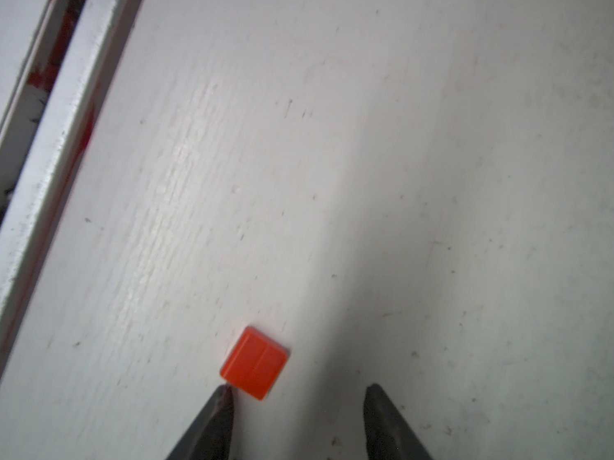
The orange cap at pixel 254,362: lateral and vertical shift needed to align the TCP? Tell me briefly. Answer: Go 0.6 inches to the left and 0.5 inches up.
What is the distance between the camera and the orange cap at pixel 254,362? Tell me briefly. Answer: I'd estimate 3.6 inches.
